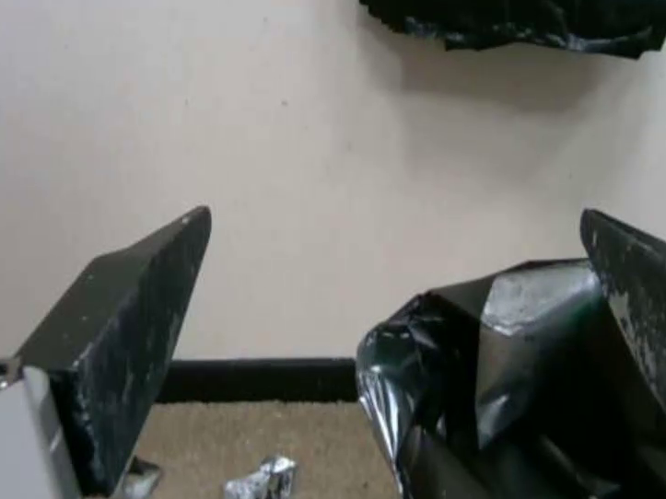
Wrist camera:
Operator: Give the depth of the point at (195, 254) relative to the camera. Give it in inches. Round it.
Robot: About 5in.
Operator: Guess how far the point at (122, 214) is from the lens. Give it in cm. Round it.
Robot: About 57cm.
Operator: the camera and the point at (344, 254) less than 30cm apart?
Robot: No.
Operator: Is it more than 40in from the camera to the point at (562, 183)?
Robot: No.
